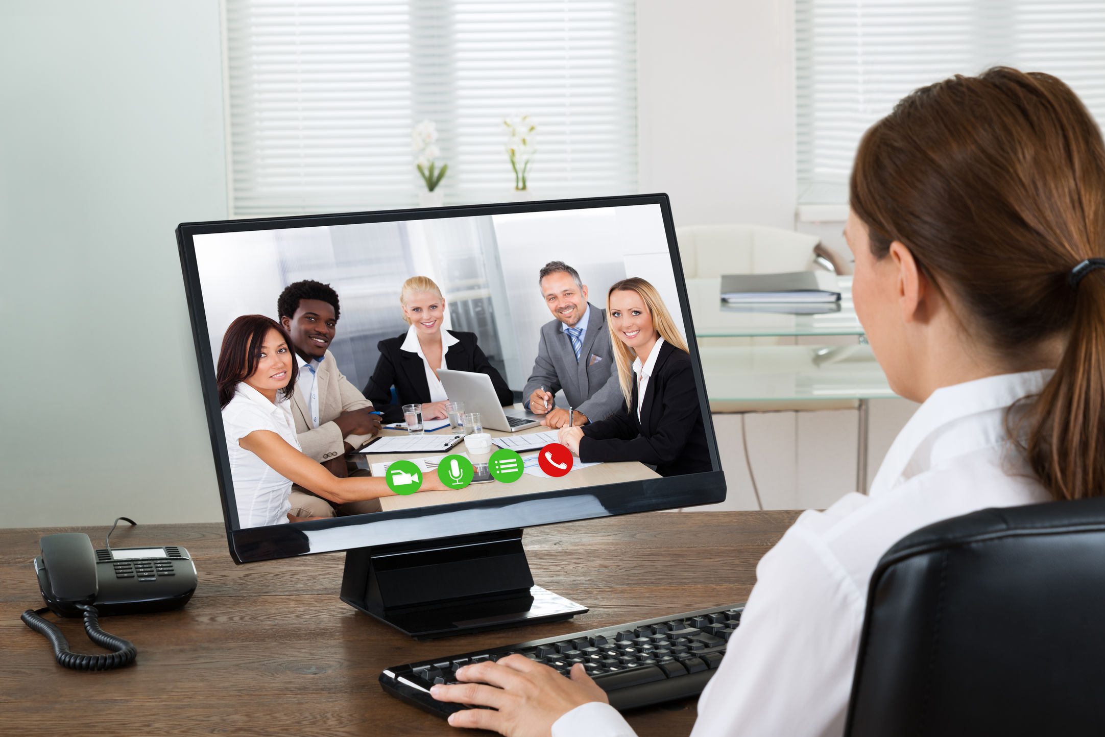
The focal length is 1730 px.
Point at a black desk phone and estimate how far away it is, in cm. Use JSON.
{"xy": [105, 591], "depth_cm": 184.2}
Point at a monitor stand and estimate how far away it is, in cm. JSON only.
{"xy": [450, 585], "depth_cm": 186.6}
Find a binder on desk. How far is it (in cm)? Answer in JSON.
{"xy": [774, 290], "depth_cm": 335.9}
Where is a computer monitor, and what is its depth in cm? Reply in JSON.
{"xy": [377, 343], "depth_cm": 182.8}
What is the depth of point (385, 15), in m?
4.638
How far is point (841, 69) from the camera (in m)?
4.623
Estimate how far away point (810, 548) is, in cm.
133.6
